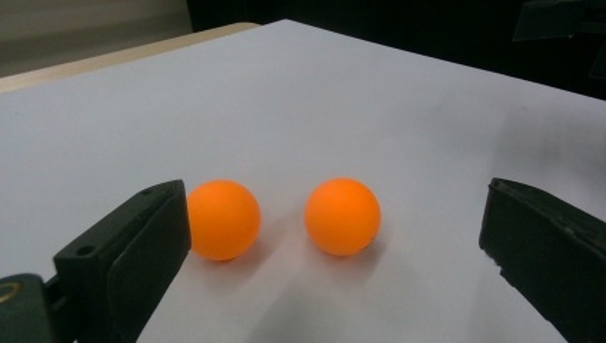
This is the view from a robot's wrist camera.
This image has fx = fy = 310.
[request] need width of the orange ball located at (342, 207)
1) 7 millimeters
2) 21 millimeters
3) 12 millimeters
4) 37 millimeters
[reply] 4)
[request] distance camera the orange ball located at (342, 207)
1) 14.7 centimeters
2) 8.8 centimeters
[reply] 1)
